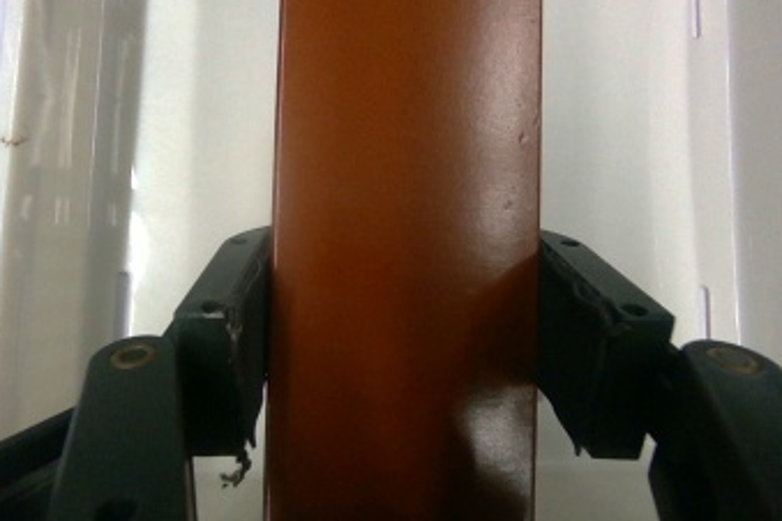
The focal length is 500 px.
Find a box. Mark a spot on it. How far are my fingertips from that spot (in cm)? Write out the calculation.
Where the fingertips would meet: pixel (387, 273), depth ~ 11.2 cm
Box: pixel (402, 116), depth ~ 7.8 cm
Forward = object depth - fingertip depth = 7.8 - 11.2 = -3.4 cm
Right of the fingertips ~ 0.0 cm
Down from the fingertips ~ -2.6 cm
Total distance = sqrt(forward**2 + right**2 + down**2) = sqrt((-3.4)**2 + 0.0**2 + (-2.6)**2) = 4.3 cm
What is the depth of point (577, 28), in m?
0.16
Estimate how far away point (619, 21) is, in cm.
15.9
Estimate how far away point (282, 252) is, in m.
0.08
